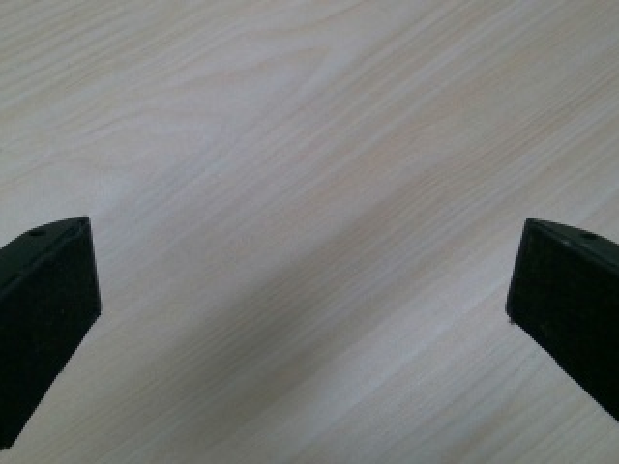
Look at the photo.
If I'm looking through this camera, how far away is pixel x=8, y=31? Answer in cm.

17.6 cm.

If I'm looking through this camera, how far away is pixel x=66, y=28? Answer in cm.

18.1 cm.

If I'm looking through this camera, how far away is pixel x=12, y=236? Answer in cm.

15.7 cm.

